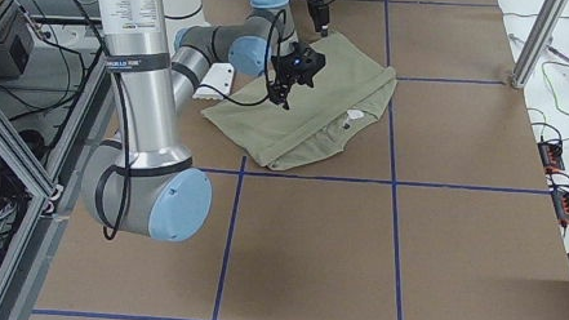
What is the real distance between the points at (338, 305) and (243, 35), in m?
0.599
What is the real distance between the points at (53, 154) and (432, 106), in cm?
173.0
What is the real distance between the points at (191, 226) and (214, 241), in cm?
39.6
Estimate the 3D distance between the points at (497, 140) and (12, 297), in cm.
190.5
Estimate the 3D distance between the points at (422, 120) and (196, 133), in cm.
64.1
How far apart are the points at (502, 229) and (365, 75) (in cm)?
61.4
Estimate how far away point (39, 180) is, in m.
2.036
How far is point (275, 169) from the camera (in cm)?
125.3
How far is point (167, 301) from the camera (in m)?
1.051
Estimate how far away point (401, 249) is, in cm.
112.4
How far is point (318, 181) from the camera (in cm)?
123.8
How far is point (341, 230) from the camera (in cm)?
115.4
